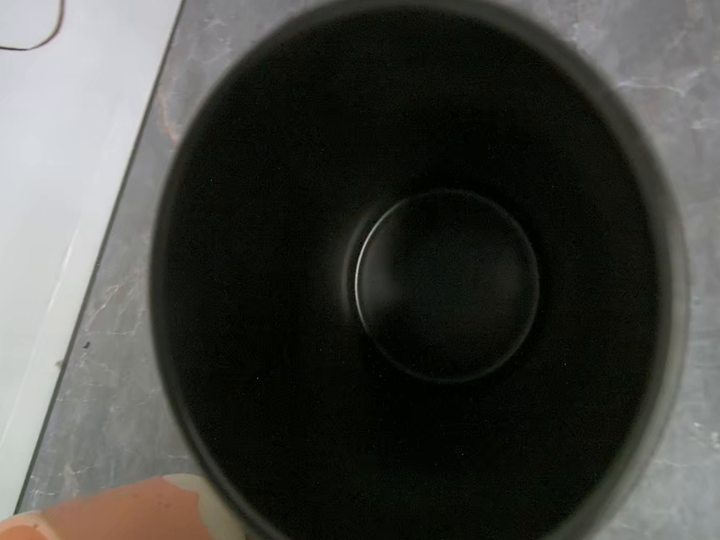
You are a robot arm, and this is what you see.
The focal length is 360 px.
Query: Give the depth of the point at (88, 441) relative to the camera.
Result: Its depth is about 11.0 in.
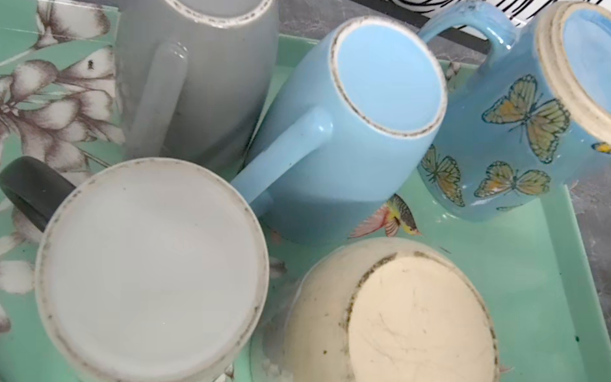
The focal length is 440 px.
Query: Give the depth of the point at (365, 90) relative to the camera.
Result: Its depth is about 7.1 in.
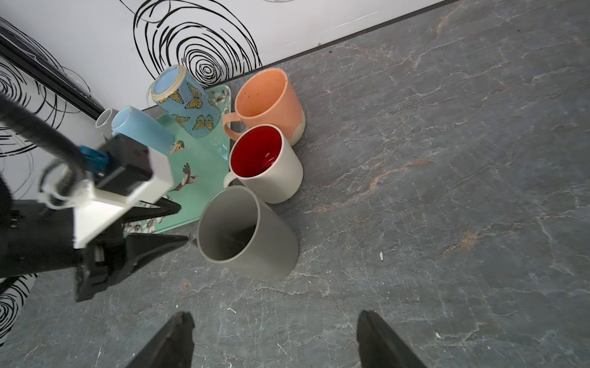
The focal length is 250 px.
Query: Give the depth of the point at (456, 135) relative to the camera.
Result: Its depth is about 12.9 in.
